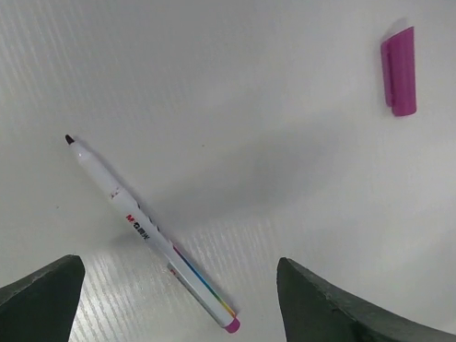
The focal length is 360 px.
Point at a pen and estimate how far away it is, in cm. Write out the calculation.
Location: (182, 269)
Opposite edges: (65, 135), (236, 330)
Span in the image = √((236 - 65)² + (330 - 135)²) = 259 px
Physical span ≈ 13.7 cm
Distance from the camera = focal length · physical span / span in the image = 360 · 13.7 / 259 = 19.0 cm
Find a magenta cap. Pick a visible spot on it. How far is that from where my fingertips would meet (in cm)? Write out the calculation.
Where the fingertips would meet: at (196, 266), depth ≈ 14.9 cm
Magenta cap: at (398, 52), depth ≈ 17.9 cm
Ahead = object depth - fingertip depth = 17.9 - 14.9 = 3.0 cm
Right of the fingertips ≈ 10.1 cm
Down from the fingertips ≈ -10.3 cm
Distance = √(ahead² + right² + down²) = √(3.0² + 10.1² + (-10.3)²) = 14.7 cm
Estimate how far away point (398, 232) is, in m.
0.218
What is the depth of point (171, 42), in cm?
16.0
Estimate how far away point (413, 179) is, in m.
0.210
